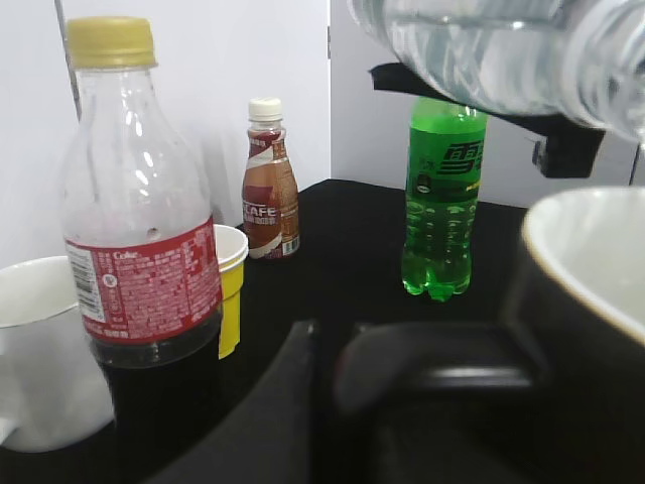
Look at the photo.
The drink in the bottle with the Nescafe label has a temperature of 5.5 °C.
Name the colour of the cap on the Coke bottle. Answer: yellow
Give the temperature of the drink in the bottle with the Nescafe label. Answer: 5.5 °C
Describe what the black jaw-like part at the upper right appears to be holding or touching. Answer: It appears to be holding a clear, transparent bottle-like object.
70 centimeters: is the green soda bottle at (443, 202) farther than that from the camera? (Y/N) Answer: N
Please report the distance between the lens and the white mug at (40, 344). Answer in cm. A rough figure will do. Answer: It's roughly 28 centimeters from the lens.
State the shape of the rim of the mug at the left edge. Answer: round
